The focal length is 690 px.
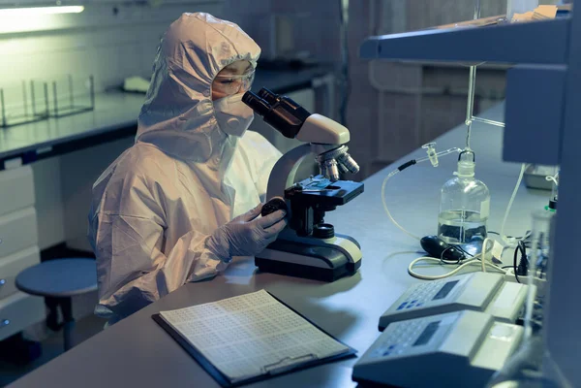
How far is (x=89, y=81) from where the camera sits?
390 cm

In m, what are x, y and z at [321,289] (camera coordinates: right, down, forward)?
(0.07, 0.20, 1.49)

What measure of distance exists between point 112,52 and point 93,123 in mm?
1033

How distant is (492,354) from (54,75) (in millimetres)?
3212

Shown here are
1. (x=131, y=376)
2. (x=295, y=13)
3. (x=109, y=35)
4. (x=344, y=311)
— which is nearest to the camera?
(x=131, y=376)

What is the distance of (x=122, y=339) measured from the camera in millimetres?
1271

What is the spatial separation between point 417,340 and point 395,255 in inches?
23.2

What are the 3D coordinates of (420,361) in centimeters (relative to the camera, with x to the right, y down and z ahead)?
(20, 25, 106)

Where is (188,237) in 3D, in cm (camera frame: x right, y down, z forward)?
(-25, 10, 168)

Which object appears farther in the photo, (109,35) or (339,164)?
(109,35)

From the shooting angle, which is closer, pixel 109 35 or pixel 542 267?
pixel 542 267

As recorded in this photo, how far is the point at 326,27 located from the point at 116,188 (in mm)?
3601

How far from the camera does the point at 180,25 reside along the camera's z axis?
1.87 metres

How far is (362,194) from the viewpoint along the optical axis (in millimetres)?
2180

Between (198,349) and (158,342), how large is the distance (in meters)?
0.09

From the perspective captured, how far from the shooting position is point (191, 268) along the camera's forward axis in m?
1.60

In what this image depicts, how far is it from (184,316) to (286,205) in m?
0.37

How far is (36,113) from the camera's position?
3334 millimetres

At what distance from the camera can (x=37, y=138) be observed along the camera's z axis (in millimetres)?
2891

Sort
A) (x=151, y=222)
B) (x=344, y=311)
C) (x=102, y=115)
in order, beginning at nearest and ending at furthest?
(x=344, y=311) < (x=151, y=222) < (x=102, y=115)

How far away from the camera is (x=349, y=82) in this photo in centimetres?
505

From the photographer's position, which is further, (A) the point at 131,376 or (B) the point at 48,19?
(B) the point at 48,19

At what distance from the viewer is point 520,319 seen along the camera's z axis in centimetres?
127
